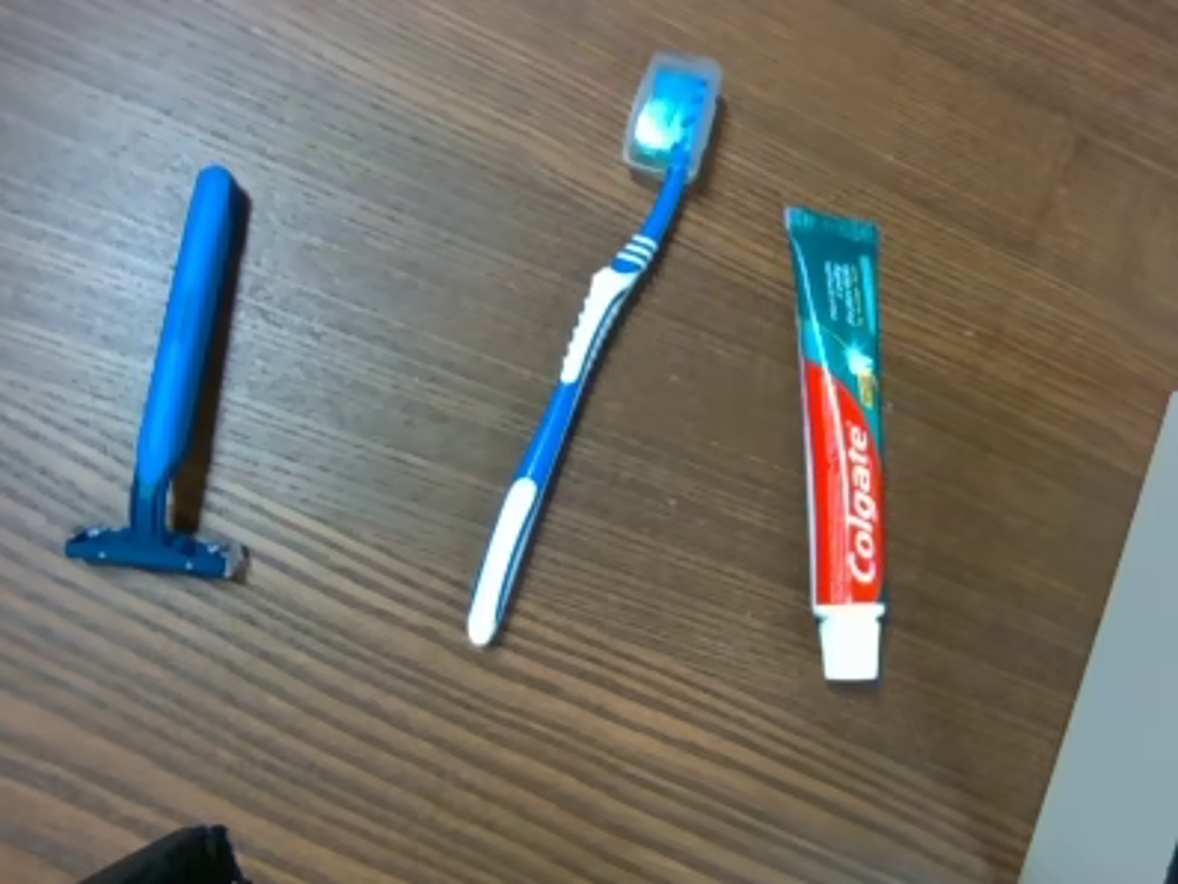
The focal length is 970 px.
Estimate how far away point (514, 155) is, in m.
0.29
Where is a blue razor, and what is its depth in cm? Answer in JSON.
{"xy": [146, 547], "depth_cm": 25.6}
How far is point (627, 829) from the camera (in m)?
0.29
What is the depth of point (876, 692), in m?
0.30
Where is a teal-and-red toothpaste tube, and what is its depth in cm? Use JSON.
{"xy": [832, 241], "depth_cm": 29.7}
